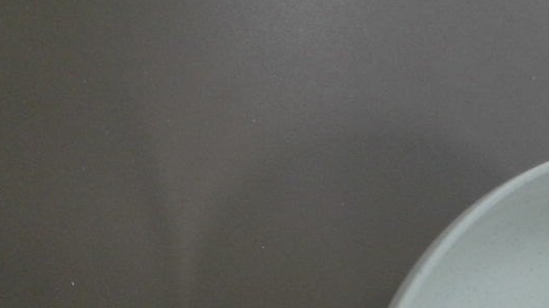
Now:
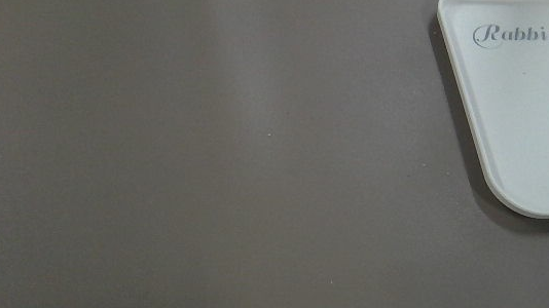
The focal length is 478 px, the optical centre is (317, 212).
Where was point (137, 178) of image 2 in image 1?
out of view
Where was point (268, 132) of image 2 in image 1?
out of view
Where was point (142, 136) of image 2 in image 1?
out of view
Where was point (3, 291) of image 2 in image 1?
out of view
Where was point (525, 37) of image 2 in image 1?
out of view
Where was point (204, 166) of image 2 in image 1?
out of view
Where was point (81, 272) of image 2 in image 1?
out of view
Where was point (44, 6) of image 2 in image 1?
out of view
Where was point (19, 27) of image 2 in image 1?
out of view
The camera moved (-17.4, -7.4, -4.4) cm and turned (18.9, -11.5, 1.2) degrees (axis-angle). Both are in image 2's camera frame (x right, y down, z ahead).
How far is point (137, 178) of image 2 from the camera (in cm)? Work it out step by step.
Match in image 1: out of view, so can't triangulate
Estimated depth ≈ 30.9 cm
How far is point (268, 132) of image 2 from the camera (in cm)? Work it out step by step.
Match in image 1: out of view, so can't triangulate
Estimated depth ≈ 33.4 cm
